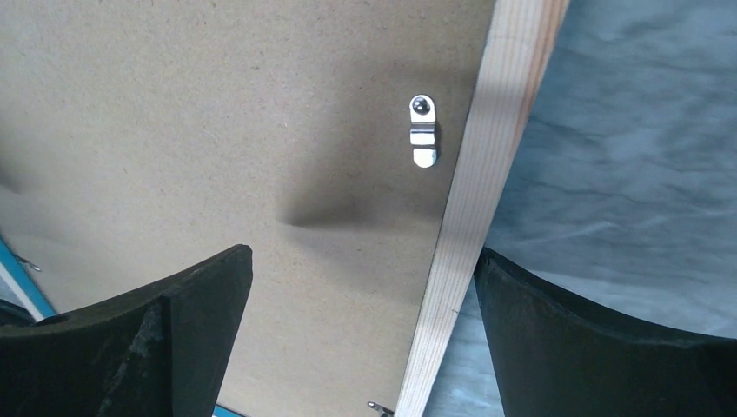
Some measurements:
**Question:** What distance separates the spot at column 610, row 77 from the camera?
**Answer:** Roughly 10.2 cm from the viewpoint.

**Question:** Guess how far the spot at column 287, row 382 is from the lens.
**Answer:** It's 26.2 cm away.

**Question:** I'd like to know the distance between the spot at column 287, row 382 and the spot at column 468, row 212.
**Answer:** About 20.4 cm, straight-line.

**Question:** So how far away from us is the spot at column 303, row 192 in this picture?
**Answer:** That's 15.6 cm.

